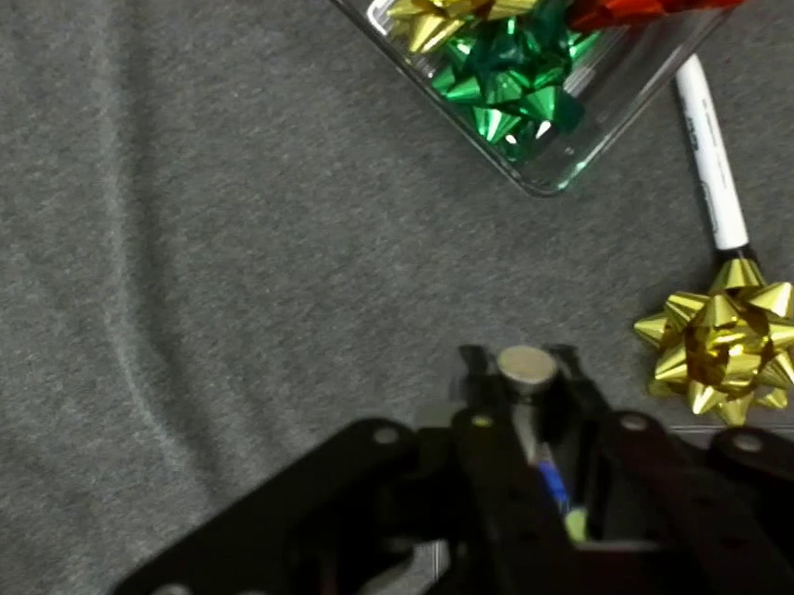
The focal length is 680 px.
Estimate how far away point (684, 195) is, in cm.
30.3
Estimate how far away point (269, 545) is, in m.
0.091
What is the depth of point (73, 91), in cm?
28.0
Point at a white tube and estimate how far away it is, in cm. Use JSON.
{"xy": [708, 147], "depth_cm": 29.2}
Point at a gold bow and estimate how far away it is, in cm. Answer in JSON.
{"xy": [728, 338], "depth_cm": 28.2}
